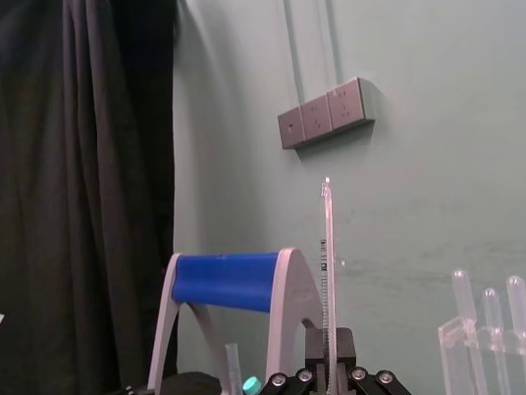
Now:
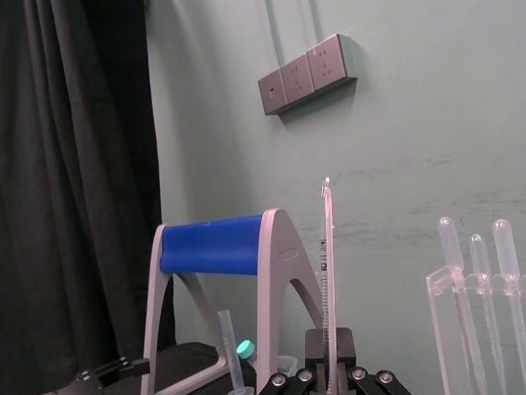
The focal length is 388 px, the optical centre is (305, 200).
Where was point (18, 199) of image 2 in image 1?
[36, 216]
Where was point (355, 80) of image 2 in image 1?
[373, 122]
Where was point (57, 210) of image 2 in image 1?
[73, 229]
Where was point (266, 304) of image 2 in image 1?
[277, 343]
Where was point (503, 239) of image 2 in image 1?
[517, 296]
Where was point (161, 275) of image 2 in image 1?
[172, 304]
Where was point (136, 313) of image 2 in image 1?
[142, 338]
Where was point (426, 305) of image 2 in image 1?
[434, 349]
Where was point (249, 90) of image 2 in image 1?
[269, 124]
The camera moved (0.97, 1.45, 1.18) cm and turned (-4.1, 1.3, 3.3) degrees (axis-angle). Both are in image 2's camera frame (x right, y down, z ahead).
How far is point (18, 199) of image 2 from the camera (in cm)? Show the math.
Same point in image 1: (36, 216)
Lens distortion: small
With the camera's turn undone = (36, 216) rotated by (4.1, -1.3, -3.3) degrees = (24, 204)
Shift in x = 24 − 18 = 6 px, too small to triangulate
Depth by eye ≈ 107.0 cm
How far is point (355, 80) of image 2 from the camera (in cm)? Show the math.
Same point in image 1: (373, 122)
Lens distortion: small
With the camera's turn undone = (373, 122) rotated by (4.1, -1.3, -3.3) degrees = (360, 89)
Shift in y = 89 − 80 = 9 px, too small to triangulate
Depth by eye ≈ 78.0 cm
